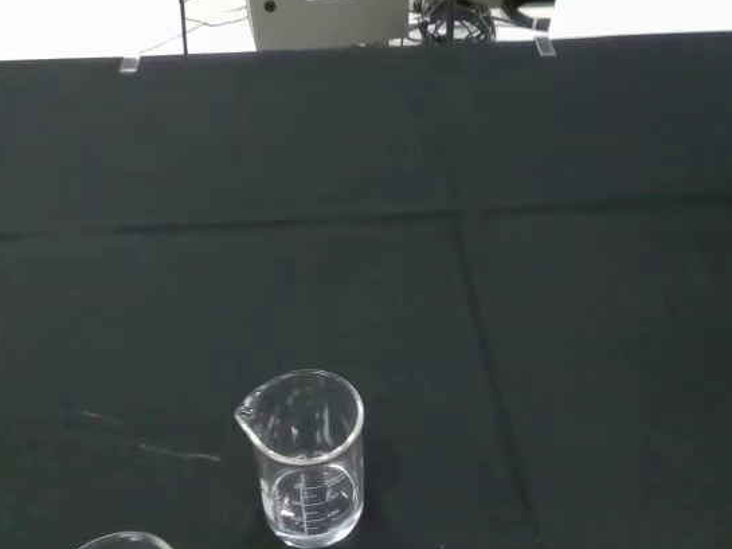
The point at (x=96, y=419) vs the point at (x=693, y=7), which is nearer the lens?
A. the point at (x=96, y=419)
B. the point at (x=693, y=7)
A

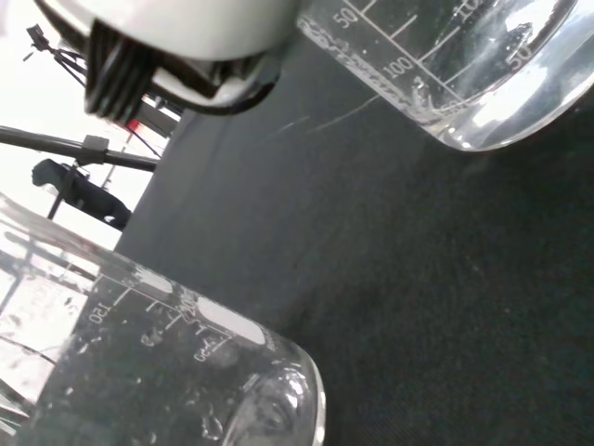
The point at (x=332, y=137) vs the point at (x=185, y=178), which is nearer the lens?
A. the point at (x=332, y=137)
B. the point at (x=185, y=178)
A

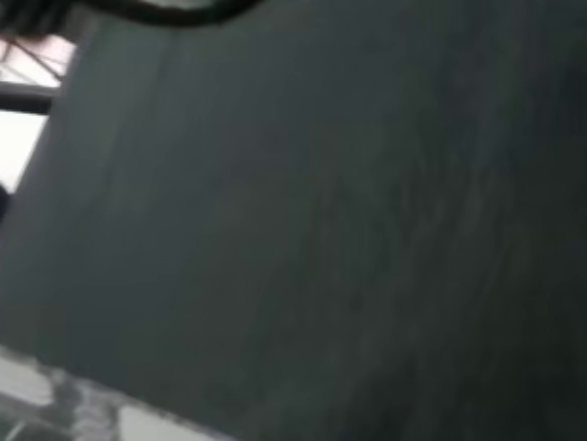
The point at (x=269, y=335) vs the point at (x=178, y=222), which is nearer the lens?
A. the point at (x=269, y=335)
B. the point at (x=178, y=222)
A

